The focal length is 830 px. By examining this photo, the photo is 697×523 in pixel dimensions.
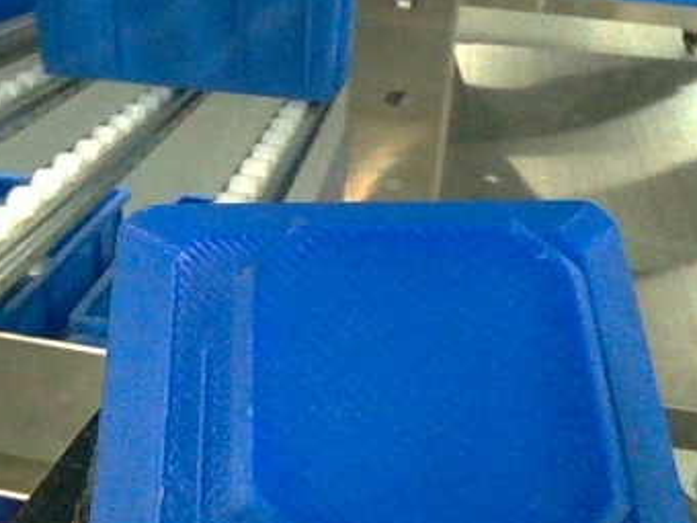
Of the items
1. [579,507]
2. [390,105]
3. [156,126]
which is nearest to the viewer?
[579,507]

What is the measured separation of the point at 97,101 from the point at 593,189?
0.473 metres

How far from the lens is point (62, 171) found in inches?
23.45

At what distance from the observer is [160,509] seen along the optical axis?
0.204ft

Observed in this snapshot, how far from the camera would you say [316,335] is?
2.62 inches

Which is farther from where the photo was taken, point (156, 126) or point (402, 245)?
point (156, 126)

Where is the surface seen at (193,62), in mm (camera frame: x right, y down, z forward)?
(-154, -198, 809)

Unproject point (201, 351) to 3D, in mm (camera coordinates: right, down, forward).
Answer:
(-12, 7, 66)

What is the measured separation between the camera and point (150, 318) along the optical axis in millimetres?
67

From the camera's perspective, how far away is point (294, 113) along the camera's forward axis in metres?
0.759

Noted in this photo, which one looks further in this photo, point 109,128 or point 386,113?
point 109,128

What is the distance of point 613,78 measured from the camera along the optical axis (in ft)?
3.225

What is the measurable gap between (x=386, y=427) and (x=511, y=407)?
0.033 feet

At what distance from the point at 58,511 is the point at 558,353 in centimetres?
4.5

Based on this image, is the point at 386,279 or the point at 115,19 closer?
the point at 386,279

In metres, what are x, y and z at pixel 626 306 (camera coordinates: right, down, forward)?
(0.023, 0.004, 0.072)

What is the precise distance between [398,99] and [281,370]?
0.360 m

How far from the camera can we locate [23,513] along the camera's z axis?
2.91 inches

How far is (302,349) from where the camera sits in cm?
6.6

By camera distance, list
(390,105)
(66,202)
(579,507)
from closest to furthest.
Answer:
(579,507)
(390,105)
(66,202)

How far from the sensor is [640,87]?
0.962 meters

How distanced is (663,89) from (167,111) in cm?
56.6
